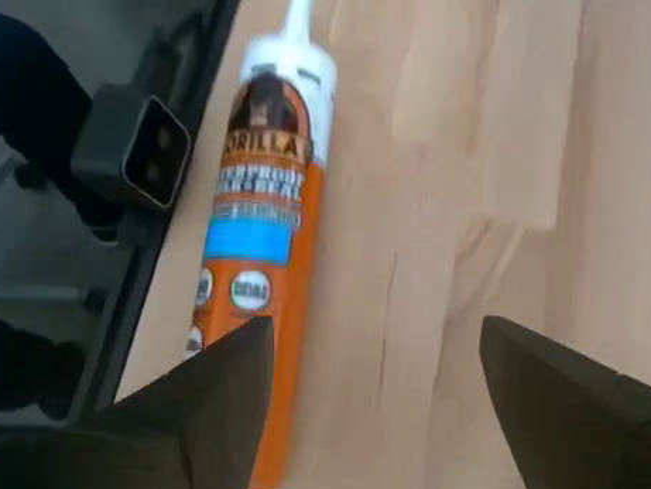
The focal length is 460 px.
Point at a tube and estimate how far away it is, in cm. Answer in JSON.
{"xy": [249, 269], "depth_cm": 18.6}
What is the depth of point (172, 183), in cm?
23.1
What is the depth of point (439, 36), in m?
0.261
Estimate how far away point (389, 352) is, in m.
0.223
